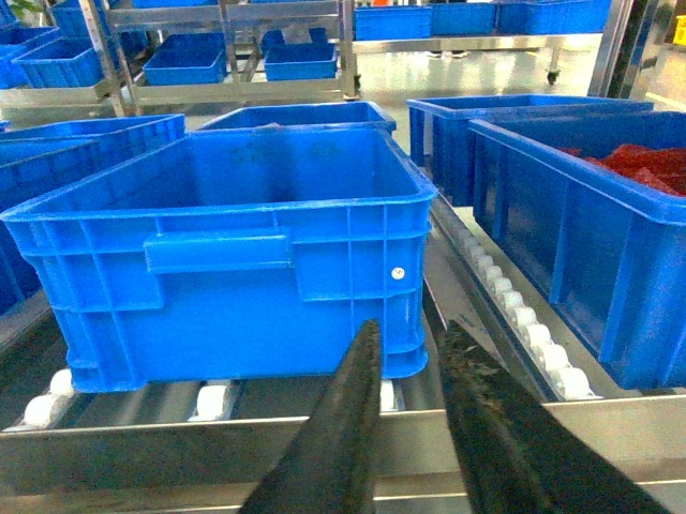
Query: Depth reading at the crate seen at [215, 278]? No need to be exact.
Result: around 0.32 m
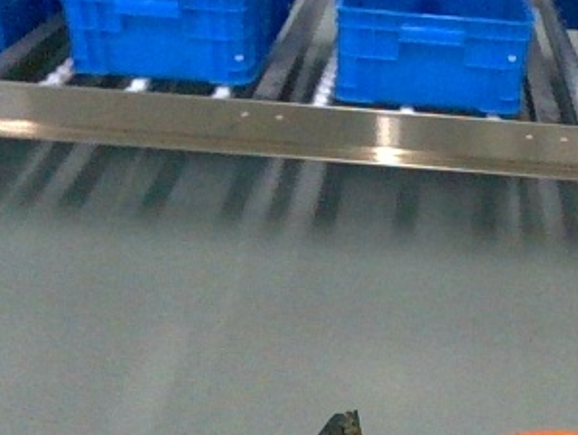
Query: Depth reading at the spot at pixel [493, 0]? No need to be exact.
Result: around 1.63 m
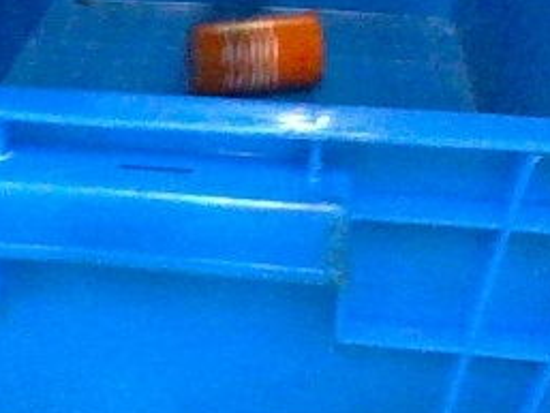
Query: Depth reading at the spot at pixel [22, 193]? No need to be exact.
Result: around 0.22 m
